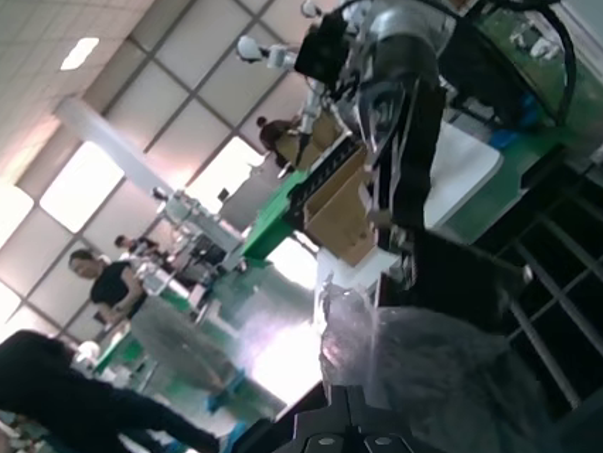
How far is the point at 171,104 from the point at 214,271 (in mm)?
2259

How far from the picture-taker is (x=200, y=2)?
6.841 metres

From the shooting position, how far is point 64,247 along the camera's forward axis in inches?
290.78

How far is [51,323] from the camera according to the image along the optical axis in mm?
7600

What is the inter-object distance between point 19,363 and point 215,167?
192.23 inches

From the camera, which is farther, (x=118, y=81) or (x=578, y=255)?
(x=118, y=81)

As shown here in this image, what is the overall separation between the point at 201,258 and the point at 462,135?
579.8cm

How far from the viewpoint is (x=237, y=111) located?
281.32 inches

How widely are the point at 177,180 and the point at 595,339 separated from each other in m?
7.341

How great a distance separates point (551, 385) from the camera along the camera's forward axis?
1.480ft

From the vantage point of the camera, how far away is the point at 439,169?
1.384 metres

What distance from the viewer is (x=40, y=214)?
288.84 inches

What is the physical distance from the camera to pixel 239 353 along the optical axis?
13.906 ft

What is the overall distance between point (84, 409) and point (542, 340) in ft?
9.210

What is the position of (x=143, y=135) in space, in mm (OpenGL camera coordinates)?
(-2101, 1221, -7364)

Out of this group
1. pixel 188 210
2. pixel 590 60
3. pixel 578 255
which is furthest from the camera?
pixel 188 210

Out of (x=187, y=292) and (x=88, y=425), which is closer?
(x=88, y=425)

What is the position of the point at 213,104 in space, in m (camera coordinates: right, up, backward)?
(-1.148, 1.594, -7.159)

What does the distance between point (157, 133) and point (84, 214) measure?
4.756 ft

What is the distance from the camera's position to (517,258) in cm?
59.3

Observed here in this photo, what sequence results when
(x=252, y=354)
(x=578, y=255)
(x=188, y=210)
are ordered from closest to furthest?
1. (x=578, y=255)
2. (x=252, y=354)
3. (x=188, y=210)

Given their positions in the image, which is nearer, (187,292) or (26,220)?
(187,292)

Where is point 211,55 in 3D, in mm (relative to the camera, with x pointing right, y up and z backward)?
(-1148, 2181, -7000)
